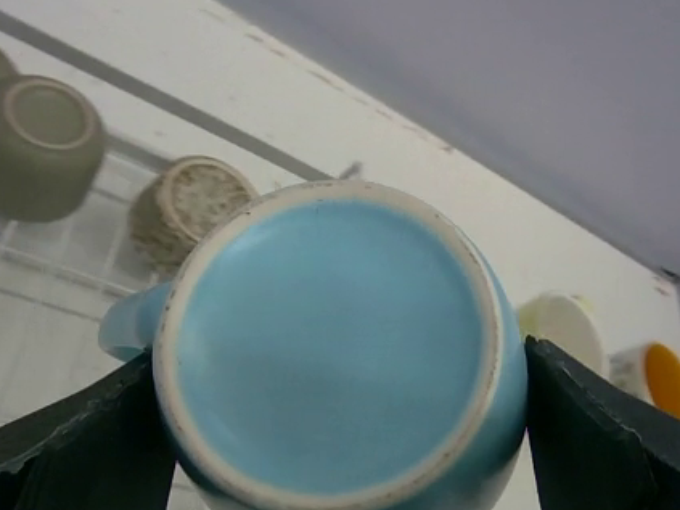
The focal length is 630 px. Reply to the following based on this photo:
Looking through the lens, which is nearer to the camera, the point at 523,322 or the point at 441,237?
the point at 441,237

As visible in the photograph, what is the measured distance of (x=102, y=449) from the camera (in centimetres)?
11.4

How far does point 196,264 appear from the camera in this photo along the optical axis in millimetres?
109

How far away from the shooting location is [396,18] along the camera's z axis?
600 mm

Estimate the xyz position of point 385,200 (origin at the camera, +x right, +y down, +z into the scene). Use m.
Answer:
(0.008, -0.009, 0.107)

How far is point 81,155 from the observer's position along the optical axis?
321 millimetres

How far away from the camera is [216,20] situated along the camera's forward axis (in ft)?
1.838

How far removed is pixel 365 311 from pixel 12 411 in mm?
310

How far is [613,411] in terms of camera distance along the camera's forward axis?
90mm

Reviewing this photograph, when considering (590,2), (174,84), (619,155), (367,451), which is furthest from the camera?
(619,155)

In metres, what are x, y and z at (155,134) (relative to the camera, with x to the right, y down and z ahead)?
(-0.134, -0.088, 0.473)

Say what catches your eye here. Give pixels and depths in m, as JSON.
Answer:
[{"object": "light blue cup", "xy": [330, 357], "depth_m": 0.098}]

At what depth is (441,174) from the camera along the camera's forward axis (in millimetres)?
654

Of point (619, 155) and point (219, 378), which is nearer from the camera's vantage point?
point (219, 378)

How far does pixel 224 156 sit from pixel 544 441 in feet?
1.376

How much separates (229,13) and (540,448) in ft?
1.766

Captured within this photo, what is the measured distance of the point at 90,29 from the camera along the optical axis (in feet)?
1.576
